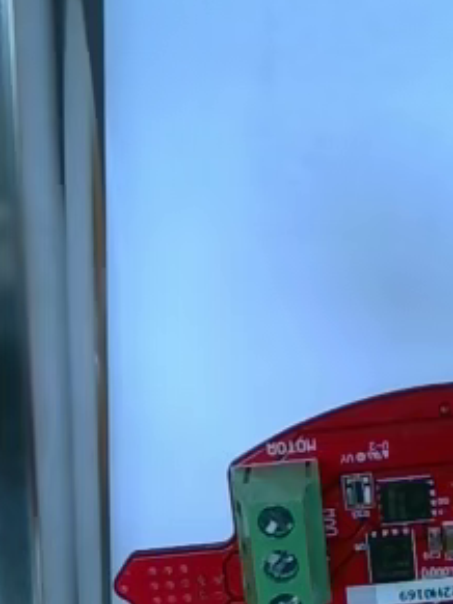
1. Tell me the distance from the camera to the point at (129, 210). Answer in inches. Round it. Don't use digits.
Six inches.
2. Along the viewing direction, how far away is the point at (77, 179)? Answer in inches. Round it. Don't use digits.
Six inches.
3. Please report the distance between the lens and the point at (310, 7). Answer in inches. Round it. Don't use digits.
Six inches.
4. In three-dimensional space, how far apart are the point at (77, 179) and the point at (310, 7)? Answer in inches. Round it. Don't use digits.
Two inches.
5. Camera distance of the point at (165, 125)? Answer in inches. Round it. Don't use digits.
Six inches.
6. So how far away from us is the point at (406, 115) in this picture? Answer in inches. Round it. Don't use digits.
Six inches.
7. For the log: distance between the point at (165, 125) and the point at (406, 115)? Answer in inches. Round it. Don't use digits.
Two inches.
